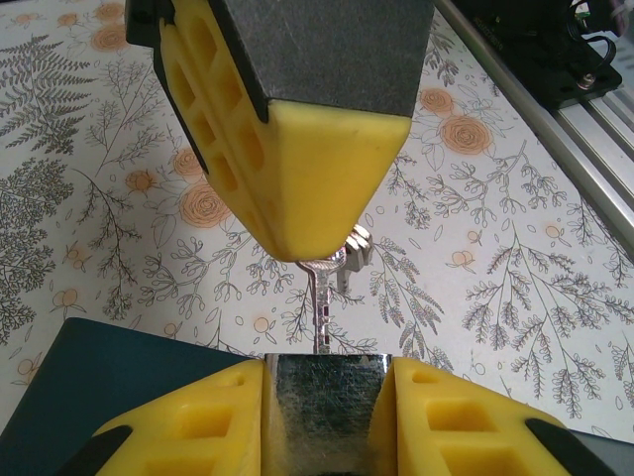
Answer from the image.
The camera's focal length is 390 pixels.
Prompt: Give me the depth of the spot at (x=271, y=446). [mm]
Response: around 79 mm

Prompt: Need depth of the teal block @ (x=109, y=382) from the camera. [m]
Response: around 0.097 m

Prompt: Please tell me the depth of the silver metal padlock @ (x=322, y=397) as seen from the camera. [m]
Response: around 0.082 m

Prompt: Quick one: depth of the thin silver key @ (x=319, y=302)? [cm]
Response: around 9.8 cm

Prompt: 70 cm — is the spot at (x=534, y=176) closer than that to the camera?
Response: yes

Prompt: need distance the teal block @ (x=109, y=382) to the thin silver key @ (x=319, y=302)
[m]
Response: around 0.057 m

